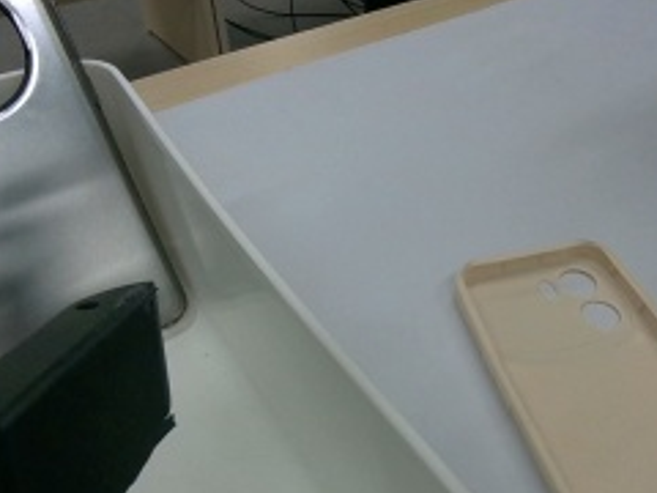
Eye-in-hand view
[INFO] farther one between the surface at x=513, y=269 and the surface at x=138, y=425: surface at x=513, y=269
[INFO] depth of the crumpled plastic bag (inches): not in frame
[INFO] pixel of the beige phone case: x=636, y=414
